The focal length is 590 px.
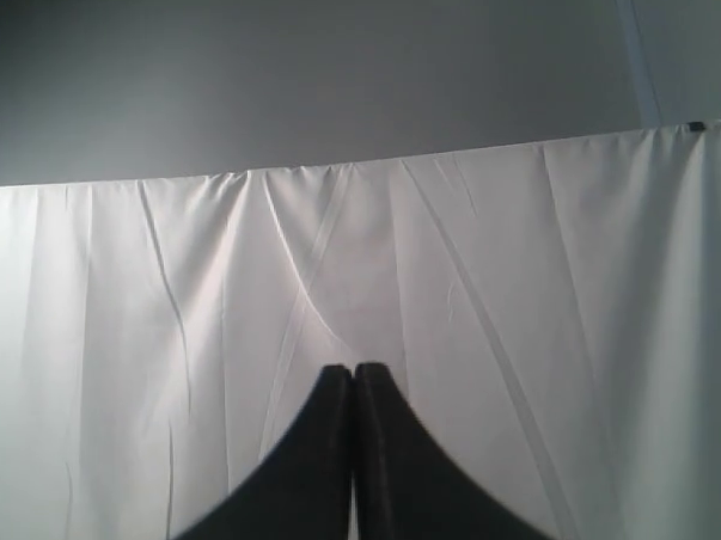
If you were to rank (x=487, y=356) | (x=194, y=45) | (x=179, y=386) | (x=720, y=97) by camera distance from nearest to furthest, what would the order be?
(x=487, y=356), (x=179, y=386), (x=720, y=97), (x=194, y=45)

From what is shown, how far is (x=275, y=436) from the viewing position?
90.1 cm

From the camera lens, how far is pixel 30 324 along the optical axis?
1015mm

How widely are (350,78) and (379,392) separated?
1015 mm

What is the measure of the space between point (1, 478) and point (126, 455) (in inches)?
8.53

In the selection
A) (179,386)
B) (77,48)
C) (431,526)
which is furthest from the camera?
(77,48)

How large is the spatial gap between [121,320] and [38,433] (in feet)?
0.71

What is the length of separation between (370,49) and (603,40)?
0.40m

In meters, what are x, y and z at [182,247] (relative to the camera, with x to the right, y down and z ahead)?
(-0.303, -0.038, 0.998)

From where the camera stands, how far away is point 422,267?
3.044ft

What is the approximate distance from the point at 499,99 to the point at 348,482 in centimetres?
98.8

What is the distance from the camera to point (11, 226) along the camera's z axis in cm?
107.0

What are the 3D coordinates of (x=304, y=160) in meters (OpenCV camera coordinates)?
(-0.098, -0.191, 1.021)

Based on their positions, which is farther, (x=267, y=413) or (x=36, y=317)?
(x=36, y=317)

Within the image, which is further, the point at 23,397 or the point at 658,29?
the point at 658,29

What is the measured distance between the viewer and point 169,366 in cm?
95.6

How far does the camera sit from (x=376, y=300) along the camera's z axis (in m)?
0.93

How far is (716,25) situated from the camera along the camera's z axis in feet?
3.38

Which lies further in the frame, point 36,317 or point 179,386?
point 36,317

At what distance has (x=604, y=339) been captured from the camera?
2.816 feet

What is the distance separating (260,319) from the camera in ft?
3.10

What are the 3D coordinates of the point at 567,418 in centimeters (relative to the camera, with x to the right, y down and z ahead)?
(28.9, 20.8, 84.3)

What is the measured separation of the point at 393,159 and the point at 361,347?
0.32m
